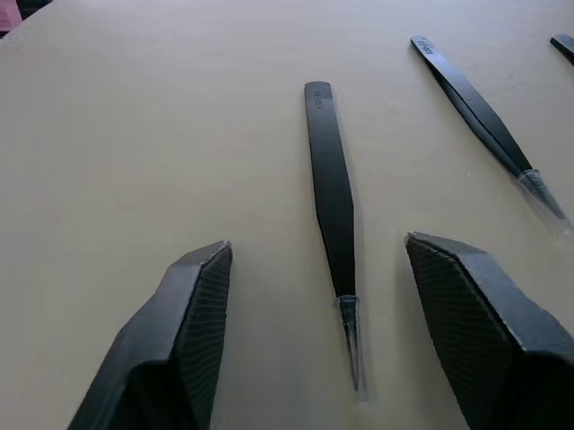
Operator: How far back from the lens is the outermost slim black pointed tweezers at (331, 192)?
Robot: about 11.6 cm
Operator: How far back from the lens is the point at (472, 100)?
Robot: about 14.7 cm
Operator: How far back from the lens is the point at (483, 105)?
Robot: about 14.5 cm
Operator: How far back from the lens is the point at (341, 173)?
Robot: about 12.2 cm
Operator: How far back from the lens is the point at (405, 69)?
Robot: about 16.8 cm
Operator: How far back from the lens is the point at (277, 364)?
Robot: about 8.7 cm
